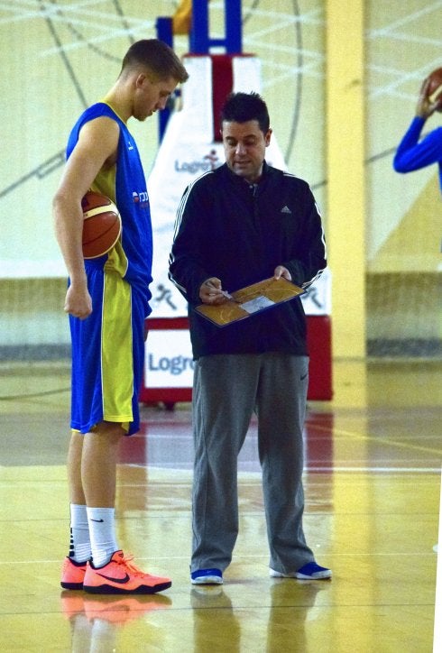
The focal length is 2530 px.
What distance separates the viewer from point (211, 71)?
1903 cm

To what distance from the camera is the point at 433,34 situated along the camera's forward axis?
106 ft

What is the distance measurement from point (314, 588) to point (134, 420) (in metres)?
0.79

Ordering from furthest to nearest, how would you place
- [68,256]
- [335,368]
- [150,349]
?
[335,368], [150,349], [68,256]

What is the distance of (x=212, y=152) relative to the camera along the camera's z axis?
19.1 metres

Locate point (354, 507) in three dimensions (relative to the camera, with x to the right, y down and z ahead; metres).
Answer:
(0.59, 0.80, 11.12)

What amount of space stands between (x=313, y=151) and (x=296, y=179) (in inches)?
943

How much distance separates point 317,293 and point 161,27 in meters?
2.97

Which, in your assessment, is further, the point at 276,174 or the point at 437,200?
the point at 437,200

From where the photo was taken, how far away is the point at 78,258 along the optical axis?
299 inches

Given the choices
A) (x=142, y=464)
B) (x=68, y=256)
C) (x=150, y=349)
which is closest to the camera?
(x=68, y=256)

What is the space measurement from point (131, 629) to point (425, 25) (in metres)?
26.0

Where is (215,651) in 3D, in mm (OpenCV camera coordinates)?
(-15, 838, 6512)

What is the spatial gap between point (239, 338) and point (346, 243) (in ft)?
79.3

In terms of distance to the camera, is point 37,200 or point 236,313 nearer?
point 236,313

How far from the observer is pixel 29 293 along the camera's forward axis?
104 ft

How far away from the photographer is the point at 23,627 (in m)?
7.02

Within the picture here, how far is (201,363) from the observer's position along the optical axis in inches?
325

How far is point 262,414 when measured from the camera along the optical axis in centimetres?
833

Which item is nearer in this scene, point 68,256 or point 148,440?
point 68,256

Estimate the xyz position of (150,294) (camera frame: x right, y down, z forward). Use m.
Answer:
(-0.23, -0.10, 8.25)

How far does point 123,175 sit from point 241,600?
1385 mm

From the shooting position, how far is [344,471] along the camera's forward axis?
13.3 meters
